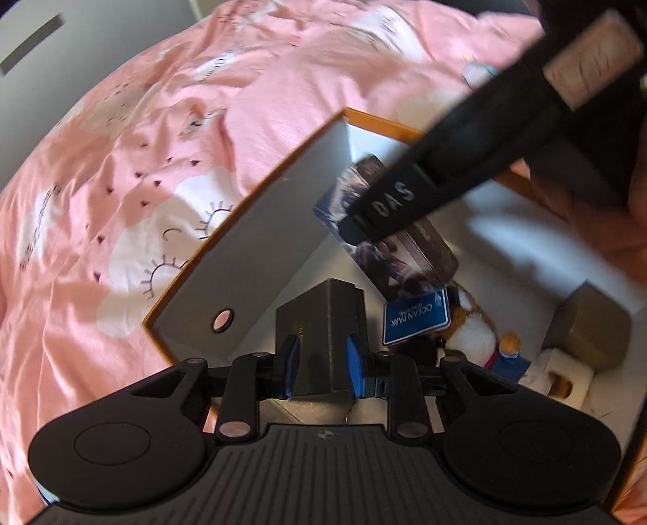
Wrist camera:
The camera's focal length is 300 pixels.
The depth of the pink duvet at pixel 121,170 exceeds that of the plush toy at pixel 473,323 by 21.7 cm.
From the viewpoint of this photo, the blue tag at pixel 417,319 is 18.9 cm away.
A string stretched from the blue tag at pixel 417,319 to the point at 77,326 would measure 33.3 cm.
